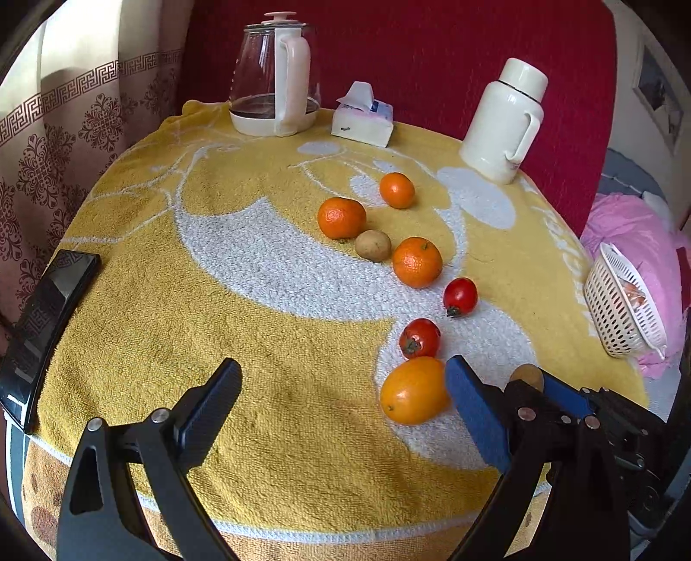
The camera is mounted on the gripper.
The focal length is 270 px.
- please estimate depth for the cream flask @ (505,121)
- 12.8 inches
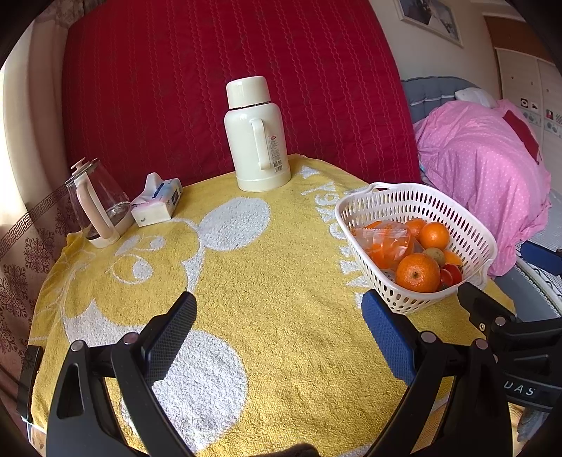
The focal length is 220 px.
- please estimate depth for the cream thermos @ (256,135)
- 14.3 inches
